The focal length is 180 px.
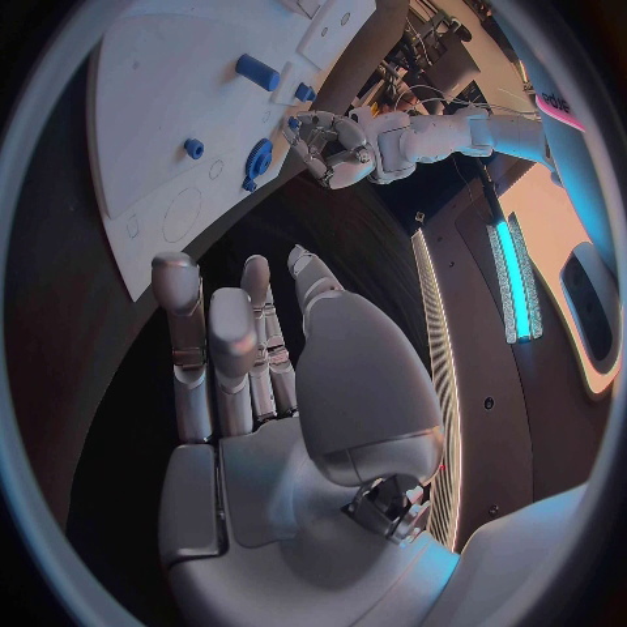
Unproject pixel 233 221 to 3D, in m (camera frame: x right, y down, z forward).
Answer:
(-0.177, -0.173, 0.368)

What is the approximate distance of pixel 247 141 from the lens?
0.652ft

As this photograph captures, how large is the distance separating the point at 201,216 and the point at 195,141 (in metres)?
0.134

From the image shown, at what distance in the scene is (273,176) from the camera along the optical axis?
397 millimetres

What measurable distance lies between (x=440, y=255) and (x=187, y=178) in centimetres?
291.4

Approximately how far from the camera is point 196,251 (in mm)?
285

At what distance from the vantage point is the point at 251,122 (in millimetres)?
173

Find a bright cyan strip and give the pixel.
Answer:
(512,280)

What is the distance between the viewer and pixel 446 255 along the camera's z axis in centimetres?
202.0

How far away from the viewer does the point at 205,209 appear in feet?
0.722

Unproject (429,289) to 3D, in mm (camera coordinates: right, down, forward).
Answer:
(1667, -261, 2083)

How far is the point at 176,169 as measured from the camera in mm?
121

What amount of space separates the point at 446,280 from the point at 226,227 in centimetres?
257.4

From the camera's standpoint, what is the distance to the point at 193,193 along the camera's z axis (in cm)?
17.3

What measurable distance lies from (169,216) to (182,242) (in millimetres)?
62
